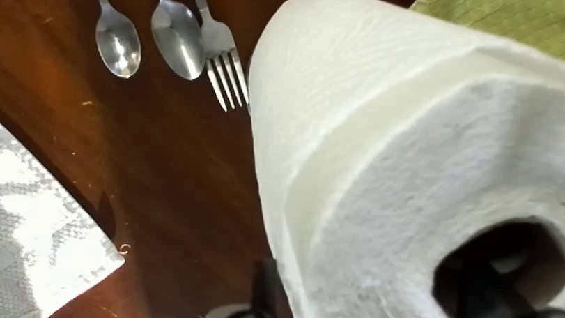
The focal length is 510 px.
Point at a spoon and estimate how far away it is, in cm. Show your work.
Location: (116, 32)
Endpoints: (96, 31), (131, 22)
Span in pixels = √((131 − 96)² + (31 − 22)²) = 36 px
Real span ≈ 2.6 cm
Distance from the camera = focal length × real span / span in pixels = 510 × 2.6 / 36 = 36.8 cm
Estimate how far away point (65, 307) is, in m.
0.47
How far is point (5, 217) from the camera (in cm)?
41.5
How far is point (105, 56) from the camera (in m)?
0.36
